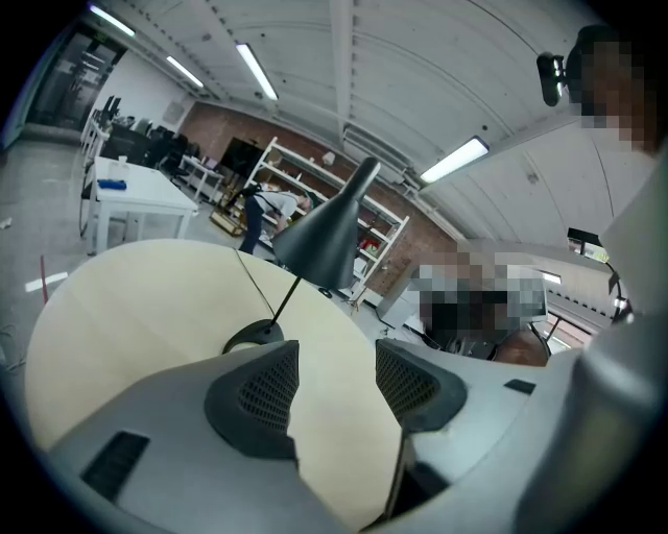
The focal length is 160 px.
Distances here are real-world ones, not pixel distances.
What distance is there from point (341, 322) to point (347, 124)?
307.5 cm

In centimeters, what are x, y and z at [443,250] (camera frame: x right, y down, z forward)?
(258.9, -36.3, 332.3)

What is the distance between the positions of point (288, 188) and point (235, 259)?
2.963 m

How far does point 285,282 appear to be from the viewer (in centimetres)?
73.6

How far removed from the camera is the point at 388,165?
243.2 centimetres

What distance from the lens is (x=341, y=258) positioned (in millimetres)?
231

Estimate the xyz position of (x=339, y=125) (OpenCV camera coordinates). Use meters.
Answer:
(0.090, -2.454, 2.208)

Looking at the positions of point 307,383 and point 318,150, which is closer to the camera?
point 307,383

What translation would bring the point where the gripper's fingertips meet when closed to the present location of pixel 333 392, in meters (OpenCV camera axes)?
(-0.011, 0.274, 0.232)

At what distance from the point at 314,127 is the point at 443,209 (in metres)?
3.408

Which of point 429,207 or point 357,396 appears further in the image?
point 429,207

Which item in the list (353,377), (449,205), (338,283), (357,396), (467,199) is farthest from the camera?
(449,205)

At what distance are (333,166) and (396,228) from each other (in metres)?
1.888

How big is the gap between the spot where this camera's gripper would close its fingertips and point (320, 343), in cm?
44.1

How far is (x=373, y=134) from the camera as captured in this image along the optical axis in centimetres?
193.9

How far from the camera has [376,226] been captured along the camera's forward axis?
322.0 centimetres

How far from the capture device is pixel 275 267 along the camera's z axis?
813mm

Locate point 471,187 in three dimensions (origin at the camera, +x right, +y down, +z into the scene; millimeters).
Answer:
(2115, -1224, 1831)

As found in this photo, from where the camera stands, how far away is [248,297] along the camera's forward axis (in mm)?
483

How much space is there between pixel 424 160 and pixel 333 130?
6.444 ft

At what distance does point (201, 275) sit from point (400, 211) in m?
3.568

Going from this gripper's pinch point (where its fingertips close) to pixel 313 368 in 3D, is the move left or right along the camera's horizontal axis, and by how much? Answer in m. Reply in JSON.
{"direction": "left", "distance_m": 0.065}

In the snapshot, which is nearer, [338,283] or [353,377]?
[338,283]

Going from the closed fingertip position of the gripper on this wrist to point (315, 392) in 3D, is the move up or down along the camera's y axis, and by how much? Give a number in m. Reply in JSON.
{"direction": "down", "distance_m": 0.252}

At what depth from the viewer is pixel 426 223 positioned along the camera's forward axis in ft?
10.574

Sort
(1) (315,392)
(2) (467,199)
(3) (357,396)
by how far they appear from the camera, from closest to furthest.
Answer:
(1) (315,392)
(3) (357,396)
(2) (467,199)

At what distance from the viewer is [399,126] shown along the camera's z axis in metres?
1.719
